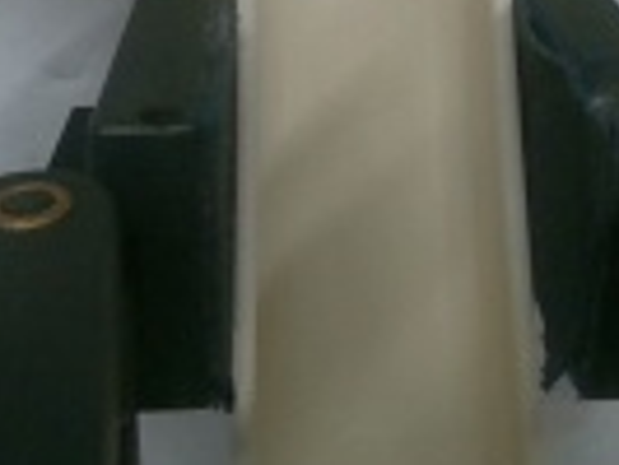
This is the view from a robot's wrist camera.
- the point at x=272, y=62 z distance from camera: 0.099 meters
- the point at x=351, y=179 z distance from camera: 0.099 meters
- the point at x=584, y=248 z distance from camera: 0.075 meters
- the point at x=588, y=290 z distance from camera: 0.075 meters
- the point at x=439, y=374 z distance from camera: 0.097 meters
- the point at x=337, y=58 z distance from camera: 0.100 meters
